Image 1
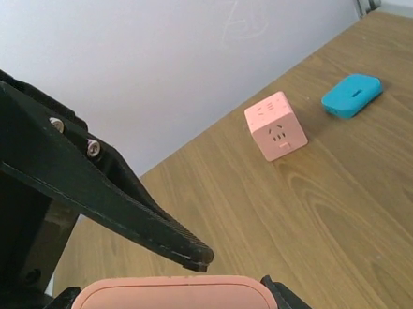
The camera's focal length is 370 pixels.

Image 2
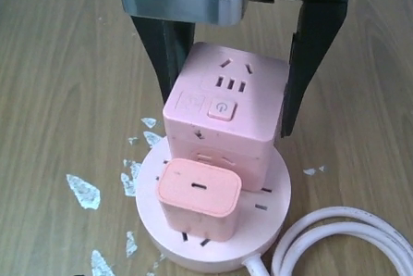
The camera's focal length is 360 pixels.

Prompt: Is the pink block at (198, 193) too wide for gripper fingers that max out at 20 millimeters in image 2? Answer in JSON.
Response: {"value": true}

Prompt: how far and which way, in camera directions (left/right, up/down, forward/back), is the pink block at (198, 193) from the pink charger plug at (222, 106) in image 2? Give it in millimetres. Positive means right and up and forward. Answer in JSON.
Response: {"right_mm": -13, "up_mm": -44, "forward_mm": 0}

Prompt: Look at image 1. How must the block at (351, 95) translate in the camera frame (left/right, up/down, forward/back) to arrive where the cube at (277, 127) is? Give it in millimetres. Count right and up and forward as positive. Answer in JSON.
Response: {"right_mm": -102, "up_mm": -44, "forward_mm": -8}

